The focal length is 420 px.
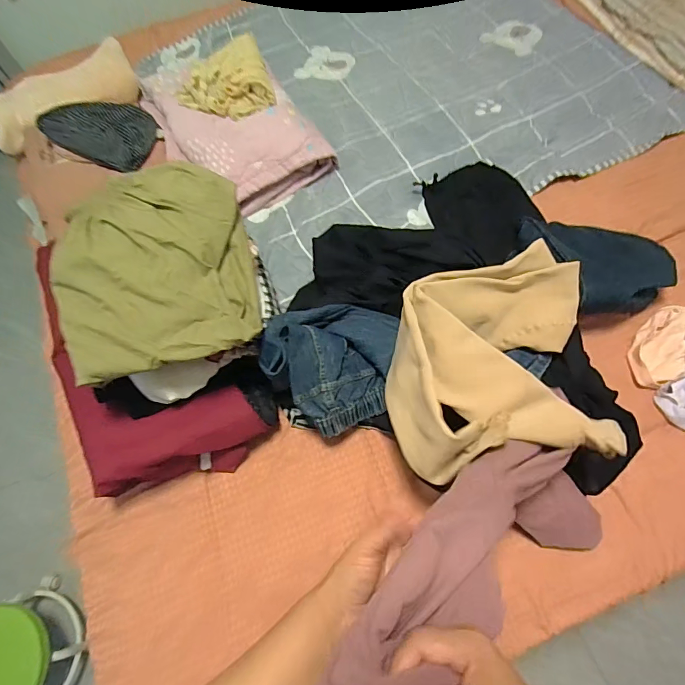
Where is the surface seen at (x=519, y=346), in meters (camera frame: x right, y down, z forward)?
(0.292, 0.007, 0.692)

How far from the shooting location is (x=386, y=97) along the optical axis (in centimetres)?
112.9

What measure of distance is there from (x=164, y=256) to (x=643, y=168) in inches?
42.57

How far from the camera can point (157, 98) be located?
1010mm

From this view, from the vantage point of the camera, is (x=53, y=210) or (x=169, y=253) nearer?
(x=169, y=253)

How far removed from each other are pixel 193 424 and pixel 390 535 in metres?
0.430

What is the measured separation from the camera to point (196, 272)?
0.607 m

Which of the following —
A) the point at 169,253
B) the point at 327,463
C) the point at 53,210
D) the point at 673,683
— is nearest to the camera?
the point at 169,253

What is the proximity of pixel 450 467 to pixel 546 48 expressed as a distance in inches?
50.27

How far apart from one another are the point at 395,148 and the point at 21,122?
949 millimetres

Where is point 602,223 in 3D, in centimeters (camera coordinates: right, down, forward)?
(58.2, -26.6, 93.7)

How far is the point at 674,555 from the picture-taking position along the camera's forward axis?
0.688 m

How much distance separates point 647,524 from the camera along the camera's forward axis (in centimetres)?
68.8

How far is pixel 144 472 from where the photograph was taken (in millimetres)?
697

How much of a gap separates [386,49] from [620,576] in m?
1.393

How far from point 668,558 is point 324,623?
65.2cm

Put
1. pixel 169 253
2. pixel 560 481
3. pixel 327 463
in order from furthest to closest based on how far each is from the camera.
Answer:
1. pixel 327 463
2. pixel 560 481
3. pixel 169 253

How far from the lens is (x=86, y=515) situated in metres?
0.779

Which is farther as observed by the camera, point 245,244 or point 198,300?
point 245,244

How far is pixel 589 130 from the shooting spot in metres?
1.043

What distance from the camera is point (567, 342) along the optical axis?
68.7 cm

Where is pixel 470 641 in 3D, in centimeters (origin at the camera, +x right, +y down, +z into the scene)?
(8.9, 20.9, 29.2)

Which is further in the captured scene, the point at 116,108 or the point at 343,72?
the point at 343,72
